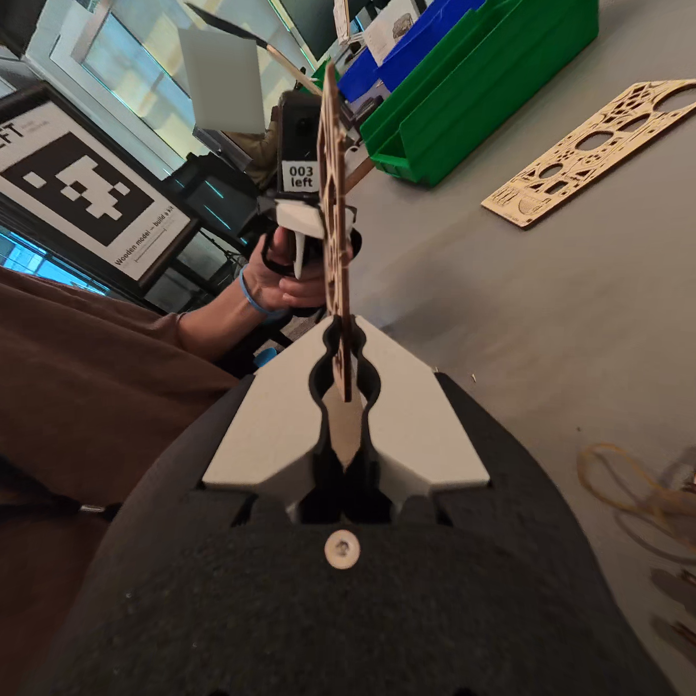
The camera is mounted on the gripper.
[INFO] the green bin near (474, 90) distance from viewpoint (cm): 38
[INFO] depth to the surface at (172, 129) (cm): 412
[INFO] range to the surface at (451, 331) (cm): 27
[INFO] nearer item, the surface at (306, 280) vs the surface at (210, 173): surface at (306, 280)
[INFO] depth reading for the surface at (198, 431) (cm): 8
